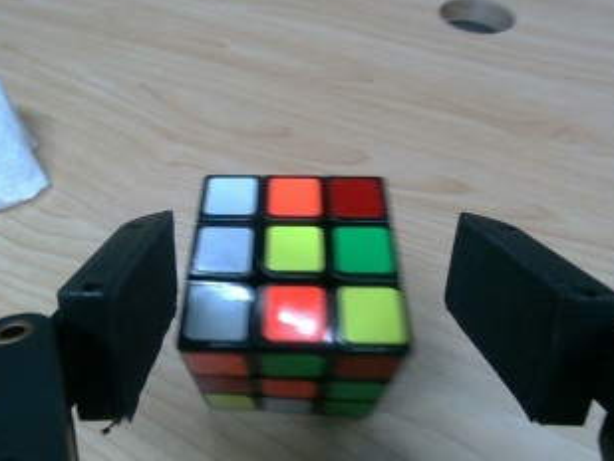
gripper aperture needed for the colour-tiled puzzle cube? Somewhere near 4.4 centimetres.
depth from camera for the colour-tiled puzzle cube 9.3 centimetres, roughly.
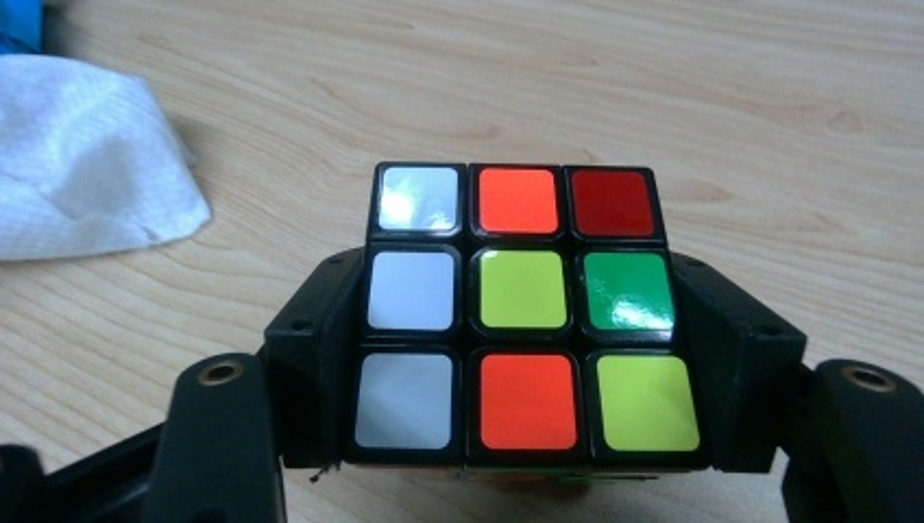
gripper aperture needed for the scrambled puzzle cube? Somewhere near 5.8 centimetres.
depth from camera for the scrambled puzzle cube 8.7 centimetres, roughly.
